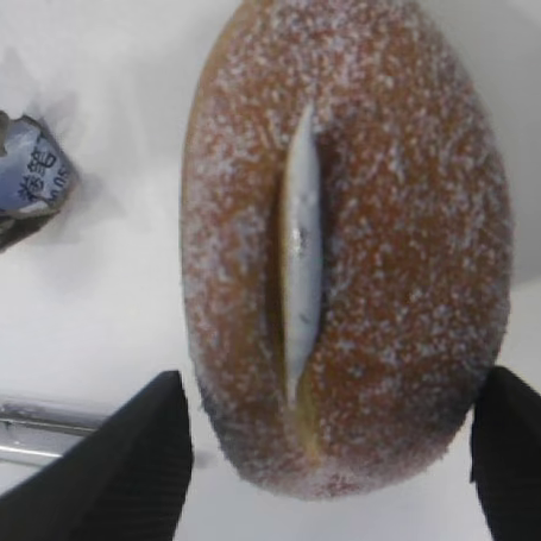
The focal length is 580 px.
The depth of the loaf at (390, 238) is 89 mm.
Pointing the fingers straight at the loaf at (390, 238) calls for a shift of 10 mm to the right and 40 mm up.
